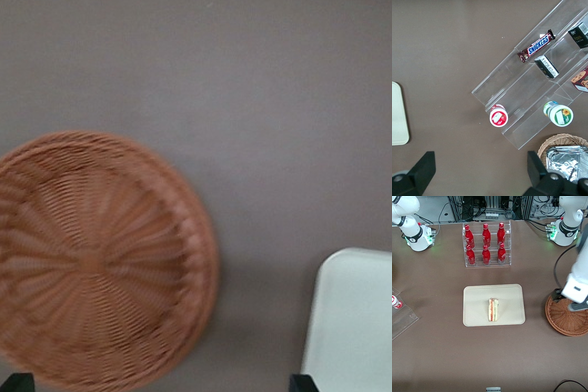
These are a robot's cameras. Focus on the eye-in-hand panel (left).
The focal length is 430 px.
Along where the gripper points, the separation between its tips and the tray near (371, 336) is 0.32 meters.
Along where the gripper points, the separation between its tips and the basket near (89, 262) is 0.35 meters.
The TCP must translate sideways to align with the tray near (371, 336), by 0.22 meters to the right.
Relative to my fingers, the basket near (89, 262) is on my left.
